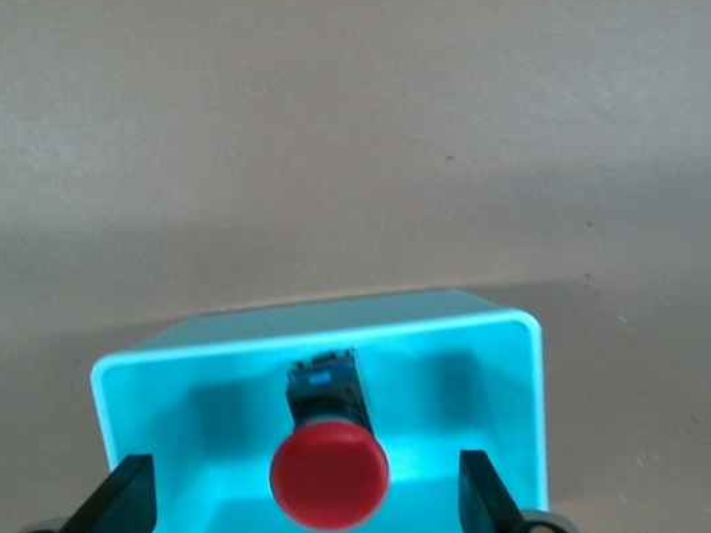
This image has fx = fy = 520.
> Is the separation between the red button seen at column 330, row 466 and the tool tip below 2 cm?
Yep
